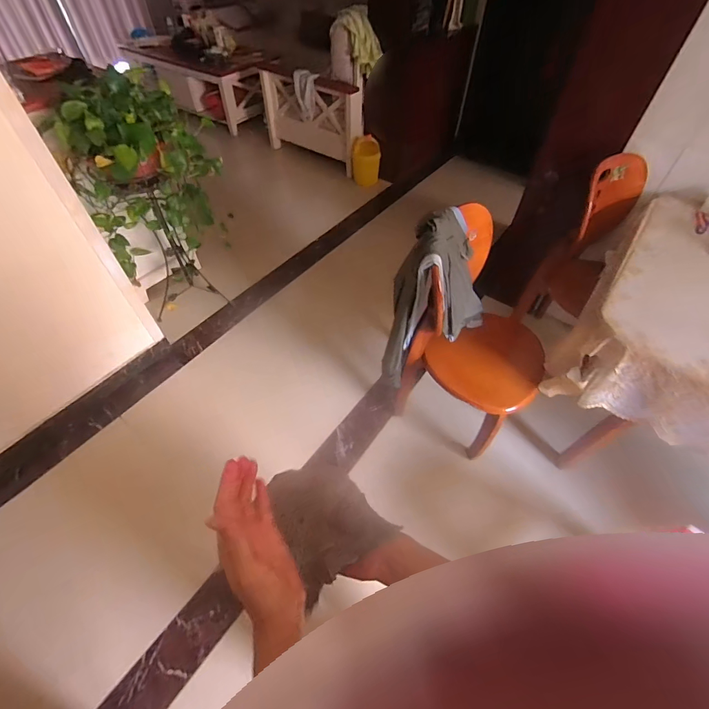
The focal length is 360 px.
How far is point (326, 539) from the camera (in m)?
0.39
